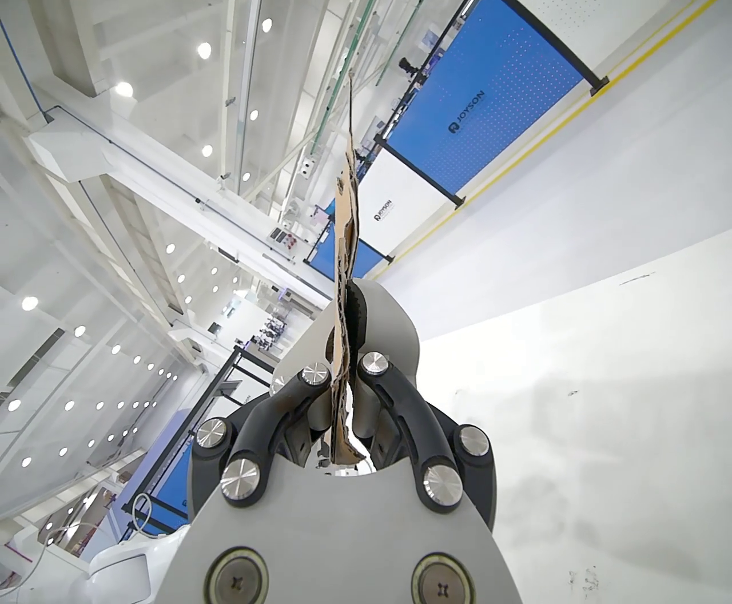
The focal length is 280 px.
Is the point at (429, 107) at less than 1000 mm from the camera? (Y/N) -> N
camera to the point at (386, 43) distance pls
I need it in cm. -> The estimated depth of the point at (386, 43) from the camera is 402.6 cm.
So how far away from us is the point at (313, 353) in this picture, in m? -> The point at (313, 353) lies at roughly 0.102 m from the camera.
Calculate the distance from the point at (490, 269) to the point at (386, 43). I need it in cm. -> A string stretched from the point at (490, 269) to the point at (386, 43) would measure 441.9 cm.
